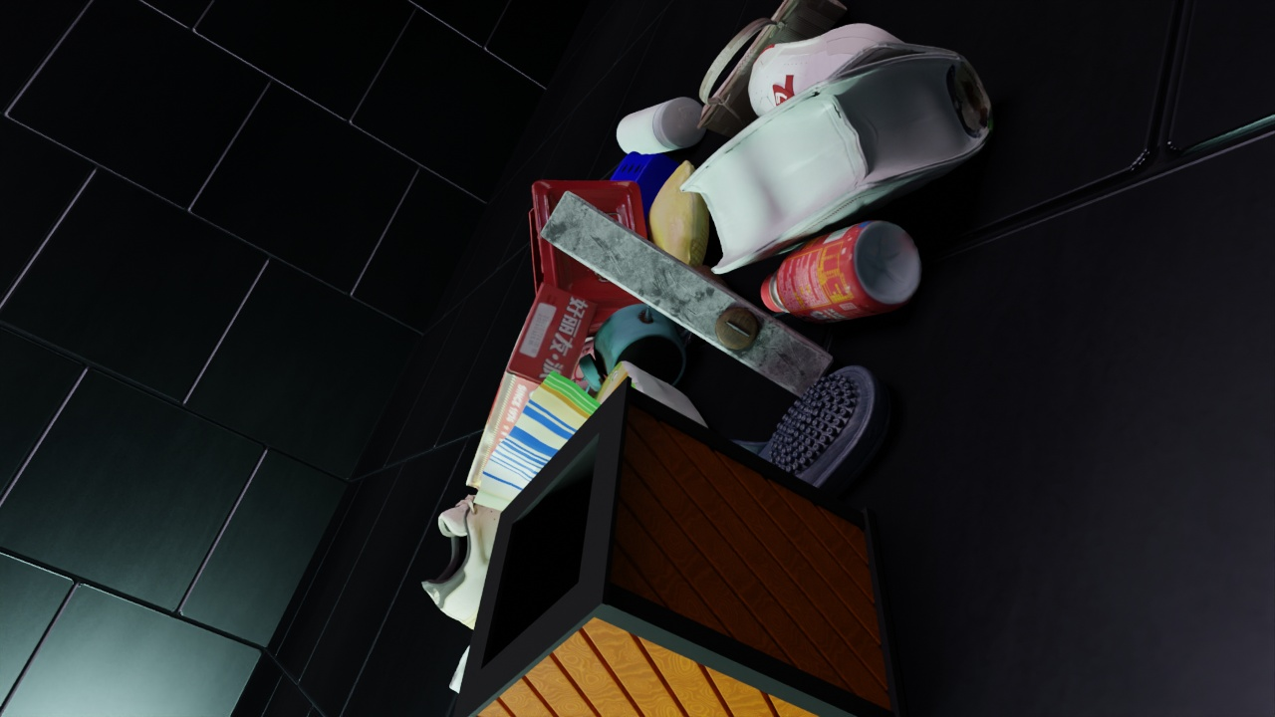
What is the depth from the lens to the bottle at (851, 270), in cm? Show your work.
Edges: (760, 292), (921, 260)
Actual size across the view ≈ 11.6 cm
Size in pixels = √((921 - 760)² + (292 - 260)²) = 164 px
Focal length ≈ 910 px
Depth = focal length · actual size / size in pixels = 910 · 11.6 / 164 = 64.4 cm
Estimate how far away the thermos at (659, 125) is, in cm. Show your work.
Edges: (615, 134), (701, 115)
Actual size across the view ≈ 12.6 cm
Size in pixels = √((701 - 615)² + (134 - 115)²) = 88 px
Depth = focal length · actual size / size in pixels = 910 · 12.6 / 88 = 130.3 cm
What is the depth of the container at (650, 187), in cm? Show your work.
Edges: (679, 163), (644, 218)
Actual size across the view ≈ 8.1 cm
Size in pixels = √((679 - 644)² + (218 - 163)²) = 65 px
Depth = focal length · actual size / size in pixels = 910 · 8.1 / 65 = 113.4 cm
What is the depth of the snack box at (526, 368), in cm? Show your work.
Edges: (558, 288), (475, 488)
Actual size across the view ≈ 21.8 cm
Size in pixels = √((558 - 475)² + (488 - 288)²) = 217 px
Depth = focal length · actual size / size in pixels = 910 · 21.8 / 217 = 91.4 cm
